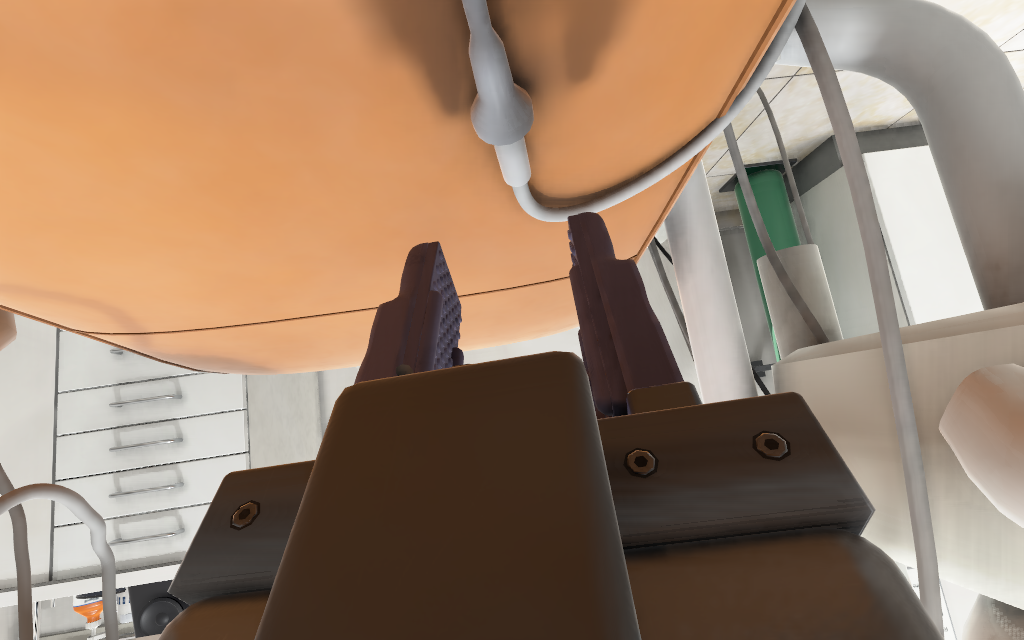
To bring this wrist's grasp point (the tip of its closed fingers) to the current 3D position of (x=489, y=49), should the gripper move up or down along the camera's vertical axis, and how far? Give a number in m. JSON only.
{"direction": "up", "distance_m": 0.070}

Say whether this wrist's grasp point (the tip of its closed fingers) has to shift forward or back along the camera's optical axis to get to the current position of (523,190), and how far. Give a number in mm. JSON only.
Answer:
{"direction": "forward", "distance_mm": 79}

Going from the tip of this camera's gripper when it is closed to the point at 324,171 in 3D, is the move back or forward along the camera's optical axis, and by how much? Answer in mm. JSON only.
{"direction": "forward", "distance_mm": 60}

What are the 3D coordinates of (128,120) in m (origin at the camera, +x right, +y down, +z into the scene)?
(-0.142, -0.074, 0.175)

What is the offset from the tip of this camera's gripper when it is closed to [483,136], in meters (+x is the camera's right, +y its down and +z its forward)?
(-0.011, -0.054, 0.030)

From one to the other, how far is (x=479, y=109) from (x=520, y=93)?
1.7 cm

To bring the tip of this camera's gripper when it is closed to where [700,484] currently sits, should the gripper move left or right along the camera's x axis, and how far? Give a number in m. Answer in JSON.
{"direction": "right", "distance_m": 0.026}

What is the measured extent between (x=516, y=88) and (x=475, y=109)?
0.057 ft

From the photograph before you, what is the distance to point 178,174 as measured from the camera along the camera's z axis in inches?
8.07

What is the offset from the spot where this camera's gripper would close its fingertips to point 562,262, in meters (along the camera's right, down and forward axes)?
(0.039, -0.025, 0.201)

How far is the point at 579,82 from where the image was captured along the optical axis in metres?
0.193

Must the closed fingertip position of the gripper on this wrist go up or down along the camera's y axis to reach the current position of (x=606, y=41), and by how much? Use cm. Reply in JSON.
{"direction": "up", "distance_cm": 8.6}

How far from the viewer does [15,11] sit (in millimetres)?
133

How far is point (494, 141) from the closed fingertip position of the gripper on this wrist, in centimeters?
6.0

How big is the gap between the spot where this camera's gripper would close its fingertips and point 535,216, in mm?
110

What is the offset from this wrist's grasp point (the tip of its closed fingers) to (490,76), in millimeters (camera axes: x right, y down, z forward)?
(-7, -65, 6)

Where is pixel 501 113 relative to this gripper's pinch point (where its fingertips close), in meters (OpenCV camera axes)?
(-0.004, -0.059, 0.020)

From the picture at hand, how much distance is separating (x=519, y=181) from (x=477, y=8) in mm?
88

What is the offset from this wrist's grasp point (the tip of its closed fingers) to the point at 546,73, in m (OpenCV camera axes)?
(0.014, -0.078, 0.028)

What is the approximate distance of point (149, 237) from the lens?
0.803 ft
